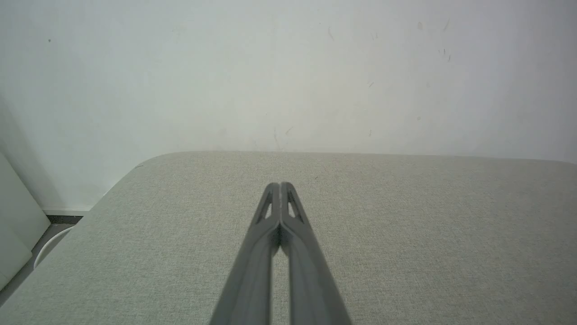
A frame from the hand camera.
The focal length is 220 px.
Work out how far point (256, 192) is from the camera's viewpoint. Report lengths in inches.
13.3
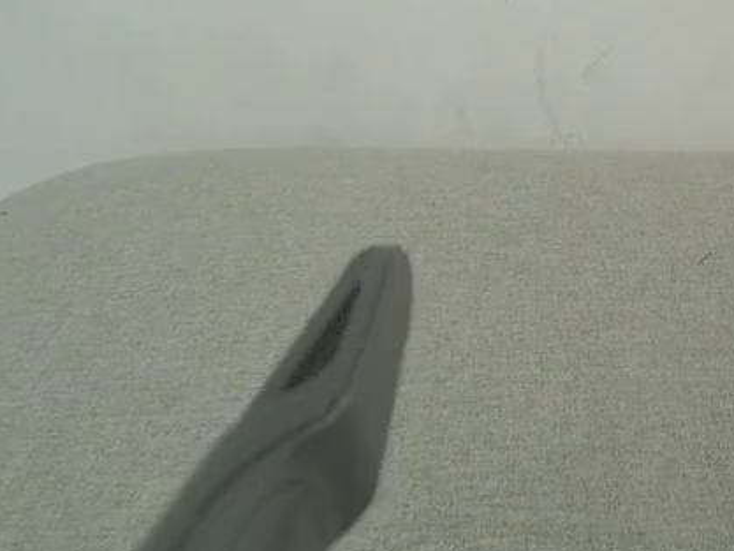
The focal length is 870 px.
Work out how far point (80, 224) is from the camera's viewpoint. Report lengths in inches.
17.9
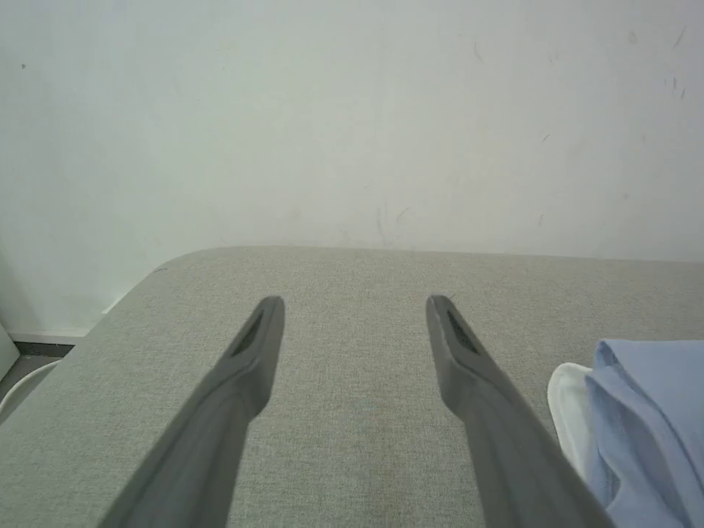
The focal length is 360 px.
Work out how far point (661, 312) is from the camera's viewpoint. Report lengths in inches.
12.3
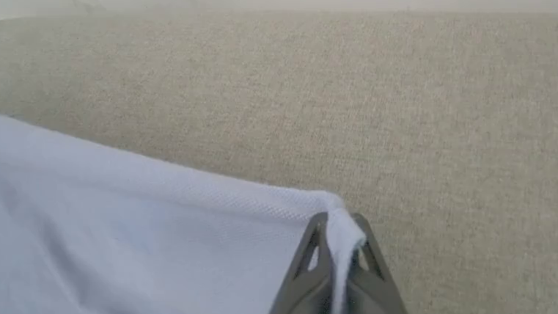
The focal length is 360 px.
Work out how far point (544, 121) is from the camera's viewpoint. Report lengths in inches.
7.4
